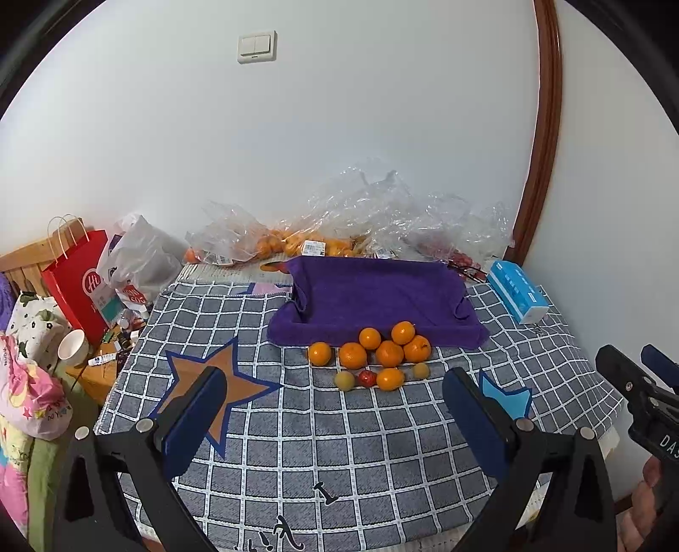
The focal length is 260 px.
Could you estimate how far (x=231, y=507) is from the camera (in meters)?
0.20

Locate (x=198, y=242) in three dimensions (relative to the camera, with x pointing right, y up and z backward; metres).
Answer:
(-0.252, 0.097, -0.429)

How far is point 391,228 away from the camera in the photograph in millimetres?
562

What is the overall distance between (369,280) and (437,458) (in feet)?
1.22

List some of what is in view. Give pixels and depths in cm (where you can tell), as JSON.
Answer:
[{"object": "orange star", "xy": [240, 388], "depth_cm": 32.8}, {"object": "oranges", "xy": [374, 347], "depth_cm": 37.4}, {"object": "checked cloth", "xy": [339, 451], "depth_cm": 26.7}, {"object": "red paper bag", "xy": [77, 280]}, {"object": "small red fruit", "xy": [366, 378], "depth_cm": 34.4}]

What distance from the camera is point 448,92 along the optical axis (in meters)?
0.45

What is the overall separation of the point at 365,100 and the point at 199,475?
2.429 ft

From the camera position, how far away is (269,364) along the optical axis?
0.36 metres

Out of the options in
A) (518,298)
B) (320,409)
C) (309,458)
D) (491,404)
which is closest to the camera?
(491,404)

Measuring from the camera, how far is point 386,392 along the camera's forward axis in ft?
1.12

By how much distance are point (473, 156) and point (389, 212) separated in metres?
0.31

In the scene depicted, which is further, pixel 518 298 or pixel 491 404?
pixel 518 298

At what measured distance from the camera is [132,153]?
1.529 feet

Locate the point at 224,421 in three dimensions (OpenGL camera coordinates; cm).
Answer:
(-14.0, -16.0, -28.2)

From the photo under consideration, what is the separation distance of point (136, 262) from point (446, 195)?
70.9 centimetres

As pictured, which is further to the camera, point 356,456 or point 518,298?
point 518,298

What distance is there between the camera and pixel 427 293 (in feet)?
1.72

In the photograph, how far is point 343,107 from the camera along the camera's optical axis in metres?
0.48
